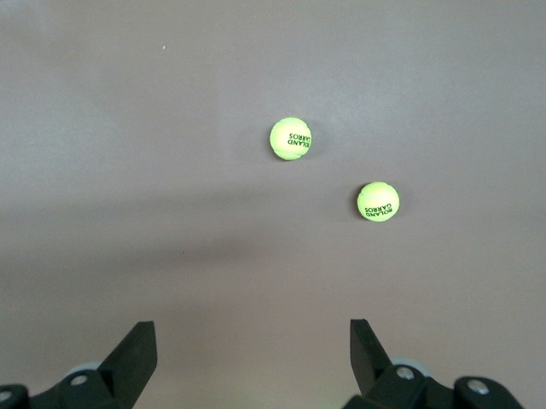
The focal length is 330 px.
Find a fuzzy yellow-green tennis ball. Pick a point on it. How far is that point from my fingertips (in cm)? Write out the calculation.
Where the fingertips would meet: pixel (253, 325), depth ≈ 16.4 cm
Fuzzy yellow-green tennis ball: pixel (291, 134), depth ≈ 51.5 cm
Ahead = object depth - fingertip depth = 51.5 - 16.4 = 35.1 cm
Right of the fingertips ≈ 3.6 cm
Down from the fingertips ≈ -17.2 cm
Straight-line distance = √(ahead² + right² + down²) = √(35.1² + 3.6² + (-17.2)²) = 39.3 cm
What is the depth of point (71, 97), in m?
0.568
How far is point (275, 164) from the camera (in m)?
0.587
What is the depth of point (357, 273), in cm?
62.4
